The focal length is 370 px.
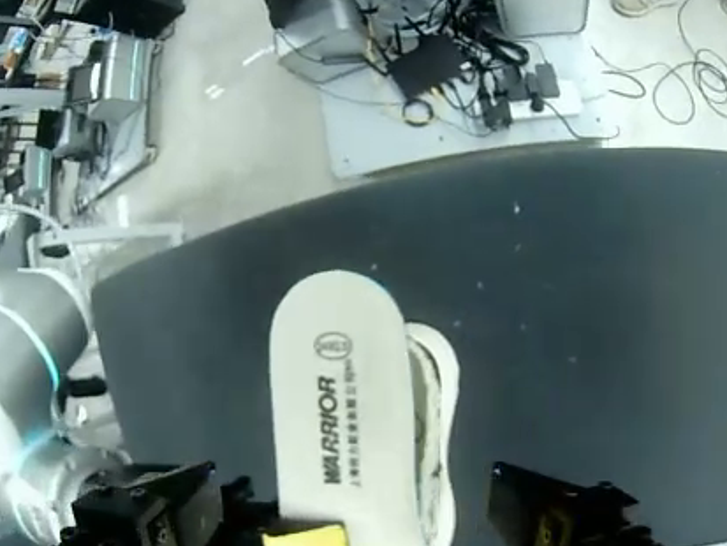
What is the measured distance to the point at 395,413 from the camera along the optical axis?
0.145 metres

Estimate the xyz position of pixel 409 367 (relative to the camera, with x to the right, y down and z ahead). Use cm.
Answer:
(1.8, 3.7, 14.5)

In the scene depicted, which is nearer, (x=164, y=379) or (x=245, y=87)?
(x=164, y=379)

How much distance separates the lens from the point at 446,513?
29.0 centimetres

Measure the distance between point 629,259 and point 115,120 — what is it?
209.2 centimetres

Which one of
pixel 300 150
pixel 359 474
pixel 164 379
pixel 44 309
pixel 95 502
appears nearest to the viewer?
pixel 95 502

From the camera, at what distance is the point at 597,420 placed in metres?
0.236

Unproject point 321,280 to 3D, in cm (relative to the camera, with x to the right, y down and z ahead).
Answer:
(-1.8, 0.3, 16.0)

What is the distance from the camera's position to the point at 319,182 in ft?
3.841

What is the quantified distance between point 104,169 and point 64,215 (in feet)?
2.812

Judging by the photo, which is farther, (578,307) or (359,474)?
(578,307)

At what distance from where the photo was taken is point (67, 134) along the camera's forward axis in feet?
4.862

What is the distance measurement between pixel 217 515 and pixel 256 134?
1.363 meters

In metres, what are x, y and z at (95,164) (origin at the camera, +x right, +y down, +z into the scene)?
(-1.497, -0.702, 1.672)

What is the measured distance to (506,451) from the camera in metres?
0.270

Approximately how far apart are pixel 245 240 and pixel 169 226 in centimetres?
128.2

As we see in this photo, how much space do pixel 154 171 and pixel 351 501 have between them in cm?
181.6

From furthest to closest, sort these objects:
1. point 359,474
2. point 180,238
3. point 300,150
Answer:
point 180,238
point 300,150
point 359,474

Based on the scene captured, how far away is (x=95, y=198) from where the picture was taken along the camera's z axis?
1.761 m

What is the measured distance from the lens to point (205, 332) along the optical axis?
1.332ft

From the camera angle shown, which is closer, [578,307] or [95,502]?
[95,502]

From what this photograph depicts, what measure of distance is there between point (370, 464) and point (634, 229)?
24.2 centimetres

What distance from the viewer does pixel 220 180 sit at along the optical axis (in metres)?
1.355
